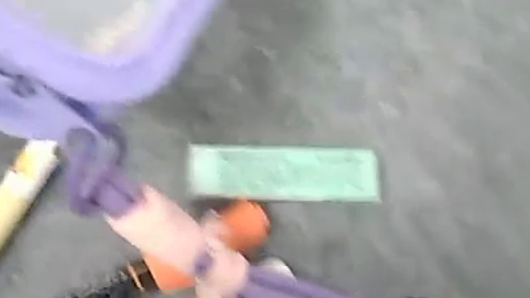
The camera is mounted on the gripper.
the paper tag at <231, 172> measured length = 6.0 cm
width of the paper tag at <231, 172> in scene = 1.7 cm
